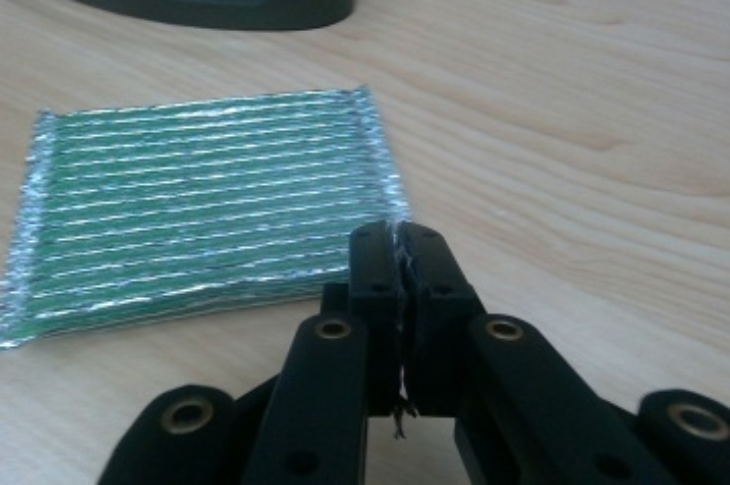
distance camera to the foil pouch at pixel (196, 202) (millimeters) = 163
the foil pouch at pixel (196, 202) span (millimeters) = 142
